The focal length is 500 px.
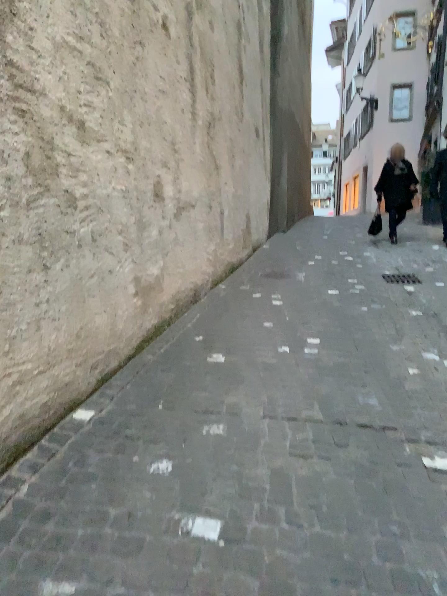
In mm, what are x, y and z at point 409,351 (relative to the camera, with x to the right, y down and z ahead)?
(1210, 388, 3205)

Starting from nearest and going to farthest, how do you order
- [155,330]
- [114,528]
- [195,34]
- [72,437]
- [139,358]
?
[114,528]
[72,437]
[139,358]
[155,330]
[195,34]

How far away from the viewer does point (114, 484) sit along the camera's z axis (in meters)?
1.84

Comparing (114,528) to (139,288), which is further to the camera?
(139,288)

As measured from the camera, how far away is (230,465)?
1966 mm

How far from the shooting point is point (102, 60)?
2.61 metres

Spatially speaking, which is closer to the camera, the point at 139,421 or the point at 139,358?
the point at 139,421

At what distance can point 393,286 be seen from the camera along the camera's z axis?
4.89 meters

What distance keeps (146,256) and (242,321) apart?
3.00 feet

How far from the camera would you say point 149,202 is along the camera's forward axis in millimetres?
3264

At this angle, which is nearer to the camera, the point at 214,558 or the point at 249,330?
the point at 214,558

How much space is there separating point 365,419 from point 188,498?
3.26ft

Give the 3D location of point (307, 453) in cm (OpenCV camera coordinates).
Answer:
(35, 67, 206)

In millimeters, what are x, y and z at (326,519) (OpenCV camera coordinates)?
(349, 768, 1673)

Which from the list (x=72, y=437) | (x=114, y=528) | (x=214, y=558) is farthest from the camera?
(x=72, y=437)

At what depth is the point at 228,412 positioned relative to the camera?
2.40m

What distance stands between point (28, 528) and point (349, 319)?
9.14 feet

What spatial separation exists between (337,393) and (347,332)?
987 millimetres

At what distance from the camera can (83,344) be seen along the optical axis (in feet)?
8.13

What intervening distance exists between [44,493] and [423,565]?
1.29 metres

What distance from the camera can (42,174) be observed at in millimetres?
2107

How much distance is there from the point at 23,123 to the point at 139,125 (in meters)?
1.20

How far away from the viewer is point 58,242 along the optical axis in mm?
2232
